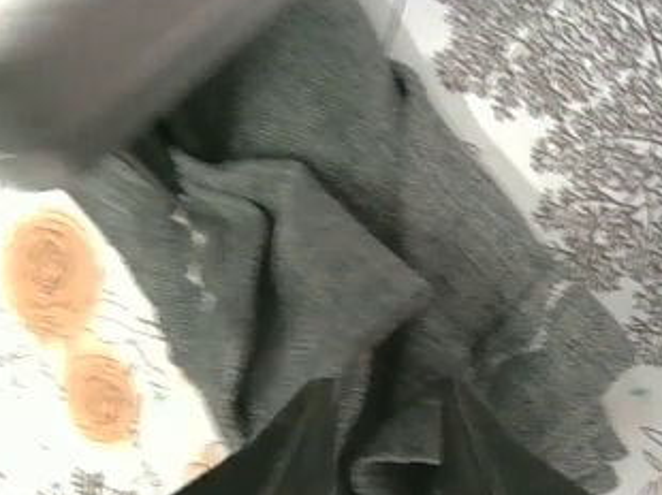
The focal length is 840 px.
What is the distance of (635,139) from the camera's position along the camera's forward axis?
0.181 meters

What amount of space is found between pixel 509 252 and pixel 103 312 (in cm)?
12.7

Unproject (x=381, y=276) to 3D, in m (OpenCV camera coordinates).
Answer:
(0.011, 0.006, 0.177)

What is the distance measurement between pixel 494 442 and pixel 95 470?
0.183 m

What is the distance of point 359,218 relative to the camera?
198 mm

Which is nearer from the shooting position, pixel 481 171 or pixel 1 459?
pixel 481 171

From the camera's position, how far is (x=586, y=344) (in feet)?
0.601

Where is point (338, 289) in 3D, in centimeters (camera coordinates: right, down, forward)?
(0.2, 0.9, 17.9)

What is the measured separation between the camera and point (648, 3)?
179 millimetres

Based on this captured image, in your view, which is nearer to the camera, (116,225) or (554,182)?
(554,182)

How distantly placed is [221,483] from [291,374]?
0.082 meters

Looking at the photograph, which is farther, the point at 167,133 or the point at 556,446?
the point at 167,133

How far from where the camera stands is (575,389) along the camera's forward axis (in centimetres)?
18.3

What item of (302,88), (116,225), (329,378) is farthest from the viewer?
(116,225)

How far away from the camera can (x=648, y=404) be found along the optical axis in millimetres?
182

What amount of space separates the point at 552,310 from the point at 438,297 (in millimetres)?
26

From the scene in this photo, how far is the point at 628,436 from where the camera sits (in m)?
0.184

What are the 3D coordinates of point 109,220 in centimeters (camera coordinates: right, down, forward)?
(-5.9, -0.7, 23.1)

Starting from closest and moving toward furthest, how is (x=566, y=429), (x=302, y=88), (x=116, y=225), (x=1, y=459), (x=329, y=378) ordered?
(x=329, y=378), (x=566, y=429), (x=302, y=88), (x=116, y=225), (x=1, y=459)

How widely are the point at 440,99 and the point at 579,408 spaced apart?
0.079m

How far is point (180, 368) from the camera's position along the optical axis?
240 millimetres

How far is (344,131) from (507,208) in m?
0.042

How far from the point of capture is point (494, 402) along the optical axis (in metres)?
0.185
